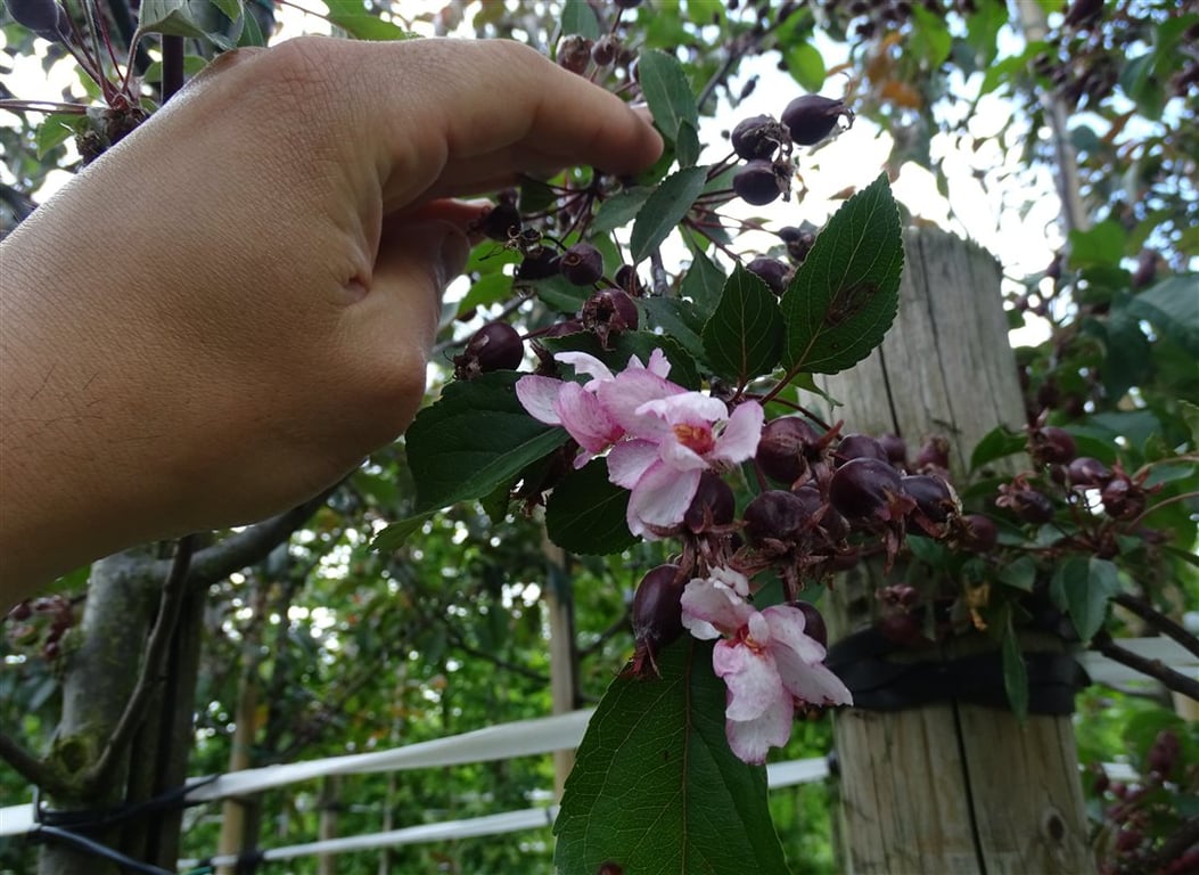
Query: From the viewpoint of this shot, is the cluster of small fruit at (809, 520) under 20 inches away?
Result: yes
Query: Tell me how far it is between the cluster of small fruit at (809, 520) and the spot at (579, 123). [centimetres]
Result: Approximately 14.5 centimetres.
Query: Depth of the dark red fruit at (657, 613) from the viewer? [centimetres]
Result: Roughly 29.0 centimetres from the viewpoint.
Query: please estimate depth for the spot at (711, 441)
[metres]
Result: Roughly 0.281 metres from the viewpoint.
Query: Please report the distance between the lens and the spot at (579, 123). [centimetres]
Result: About 36.7 centimetres.
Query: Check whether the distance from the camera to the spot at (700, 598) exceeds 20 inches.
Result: no
